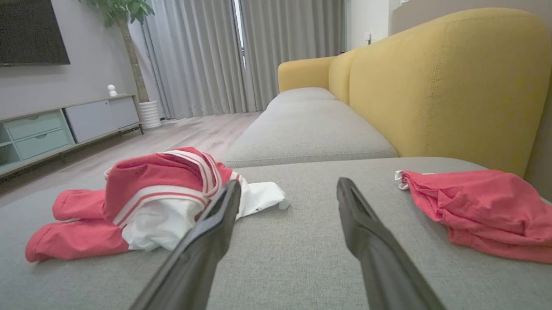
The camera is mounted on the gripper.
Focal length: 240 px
Give me the range from the camera to the spot at pixel (257, 105). Roughly is fine. Answer in a sentence. The depth is 394 centimetres.
How far is the garment at (153, 197) from where the picture was taken? Roughly is fine. Tell me briefly. 28 centimetres.
Estimate the camera's range to the spot at pixel (445, 201). Roughly is fine. Tell me briefly. About 26 centimetres from the camera.
Which object, the spot at pixel (418, 102) or the spot at pixel (433, 161), has more distance to the camera? Answer in a sentence. My answer is the spot at pixel (418, 102).
When you look at this picture and think about how far things are from the camera, which would you say is nearer, the spot at pixel (228, 134) or the spot at pixel (339, 127)? Answer in a sentence. It's the spot at pixel (339, 127).
What's the camera depth reading for the spot at pixel (342, 293)? Roughly is fine. Answer in a sentence. The spot at pixel (342, 293) sits about 22 centimetres away.
